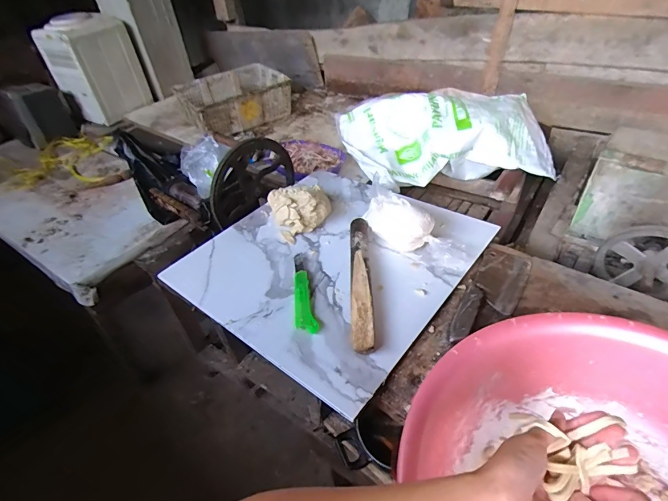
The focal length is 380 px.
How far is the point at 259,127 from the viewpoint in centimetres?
176.7

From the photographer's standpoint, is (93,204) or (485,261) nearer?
(485,261)

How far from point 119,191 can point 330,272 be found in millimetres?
1149

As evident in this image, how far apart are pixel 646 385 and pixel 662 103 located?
132.8 centimetres

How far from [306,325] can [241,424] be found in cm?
98.6

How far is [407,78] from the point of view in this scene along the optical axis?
1775 mm

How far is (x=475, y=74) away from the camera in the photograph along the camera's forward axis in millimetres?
1721

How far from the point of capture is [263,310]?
0.663 meters

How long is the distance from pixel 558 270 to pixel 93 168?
187.9 cm

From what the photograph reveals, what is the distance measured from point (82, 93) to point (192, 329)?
1.396m

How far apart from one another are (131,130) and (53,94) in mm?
403

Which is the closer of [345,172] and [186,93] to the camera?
[345,172]

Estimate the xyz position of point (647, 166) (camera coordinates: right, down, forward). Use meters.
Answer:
(0.669, -0.178, 0.817)

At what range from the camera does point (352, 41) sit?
1841mm

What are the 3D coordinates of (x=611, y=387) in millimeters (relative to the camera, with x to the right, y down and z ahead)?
(339, 167, 467)

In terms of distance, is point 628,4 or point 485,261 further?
point 628,4

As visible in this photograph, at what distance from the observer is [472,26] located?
1.507 meters

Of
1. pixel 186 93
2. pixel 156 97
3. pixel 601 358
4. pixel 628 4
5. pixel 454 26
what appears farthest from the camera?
pixel 156 97

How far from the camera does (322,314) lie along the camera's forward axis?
2.113 ft

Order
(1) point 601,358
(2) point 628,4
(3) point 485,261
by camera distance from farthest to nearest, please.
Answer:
(2) point 628,4 → (3) point 485,261 → (1) point 601,358

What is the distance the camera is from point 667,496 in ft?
1.350

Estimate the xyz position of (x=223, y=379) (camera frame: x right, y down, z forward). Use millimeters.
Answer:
(-433, 506, 1498)

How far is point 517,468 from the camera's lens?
278mm
